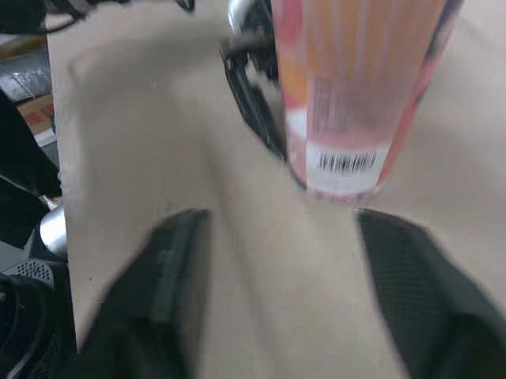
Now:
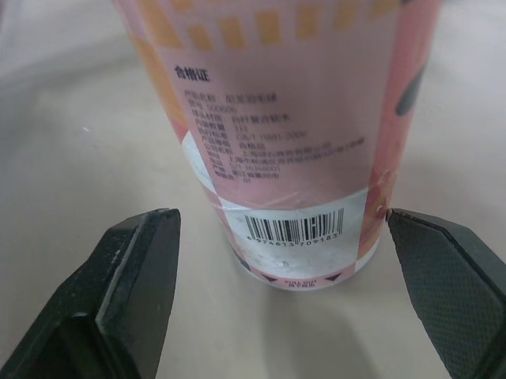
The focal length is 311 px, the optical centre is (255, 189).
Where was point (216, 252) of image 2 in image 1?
[278, 172]
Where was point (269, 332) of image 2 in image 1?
[315, 216]
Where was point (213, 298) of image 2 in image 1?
[279, 199]
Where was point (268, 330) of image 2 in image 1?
[314, 215]
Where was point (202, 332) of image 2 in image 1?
[274, 216]
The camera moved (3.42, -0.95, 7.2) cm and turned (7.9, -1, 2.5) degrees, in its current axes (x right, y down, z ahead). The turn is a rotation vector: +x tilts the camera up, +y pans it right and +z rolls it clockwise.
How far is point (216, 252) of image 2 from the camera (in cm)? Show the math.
Same point in image 1: (278, 172)
Lens distortion: small
With the camera's turn undone = (278, 172) rotated by (-7.9, 1, -2.5) degrees = (284, 214)
Disparity in x = 284 − 216 = 68 px
Pixels from centre = 284 − 255 = 29 px
Depth = (focal length × move right − pixels from centre × move ahead) / disparity = (311 × 3.42 − 29 × 7.2) / 68 = (1063.62 − 208.8) / 68 = 854.82 / 68 = 12.6 cm
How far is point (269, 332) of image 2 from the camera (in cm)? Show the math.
Same point in image 1: (315, 216)
Lens distortion: small
With the camera's turn undone = (315, 216) rotated by (-7.9, 1, -2.5) degrees = (324, 257)
Disparity in y = 257 − 332 = -75 px
Pixels from centre = 257 − 189 = 68 px
Depth = (focal length × move down − pixels from centre × move ahead) / disparity = (311 × (-0.95) − 68 × 7.2) / (-75) = (-295.45 − 489.6) / (-75) = -785.05 / (-75) = 10.5 cm
